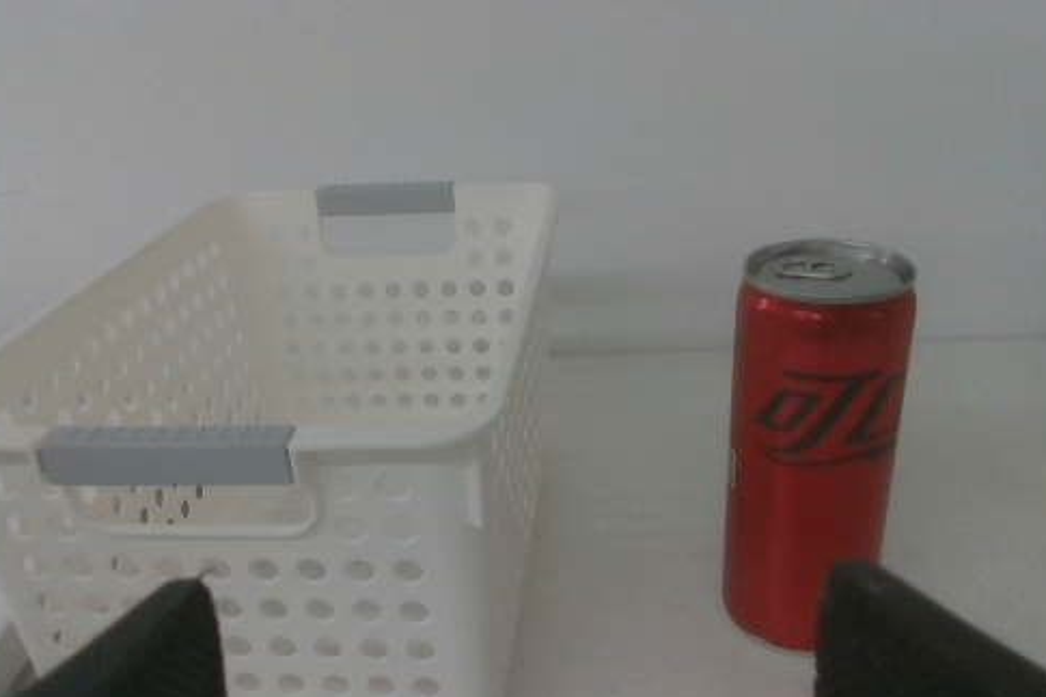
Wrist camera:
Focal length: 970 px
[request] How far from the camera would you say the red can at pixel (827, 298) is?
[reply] 30.2 centimeters from the camera.
